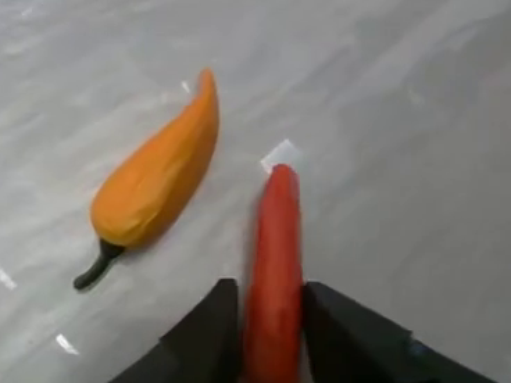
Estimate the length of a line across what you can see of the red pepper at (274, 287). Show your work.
Physical span ≈ 1.0 cm
Edges: (250, 287), (300, 289)
Apparent span = √((300 − 250)² + (289 − 287)²) = 50 px
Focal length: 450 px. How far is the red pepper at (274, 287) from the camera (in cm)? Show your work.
Depth = focal length × physical span ÷ apparent span = 450 × 1.0 ÷ 50 = 9.0 cm
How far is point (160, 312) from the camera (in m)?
0.099
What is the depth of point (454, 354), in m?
0.110
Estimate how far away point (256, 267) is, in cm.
9.6
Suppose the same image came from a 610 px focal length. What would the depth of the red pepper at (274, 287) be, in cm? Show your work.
Depth = focal length × physical span ÷ apparent span = 610 × 1.0 ÷ 50 = 12.2 cm
